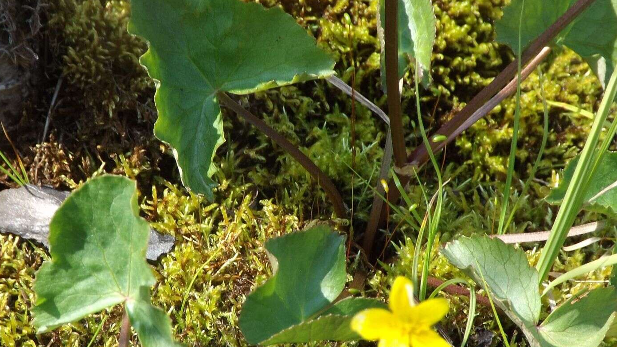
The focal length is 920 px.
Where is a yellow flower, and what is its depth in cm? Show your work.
Location: (404, 324)
Edge pixels: (351, 320), (440, 321)
Apparent size = sqrt((440 - 351)^2 + (321 - 320)^2) = 89 px
Real size ≈ 2.5 cm
Distance from the camera = focal length * real size / apparent size = 920 * 2.5 / 89 = 25.8 cm
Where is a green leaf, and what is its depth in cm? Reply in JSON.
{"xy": [210, 56], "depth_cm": 33.9}
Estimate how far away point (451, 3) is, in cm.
42.3
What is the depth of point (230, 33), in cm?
33.5
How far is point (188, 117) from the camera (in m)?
0.342
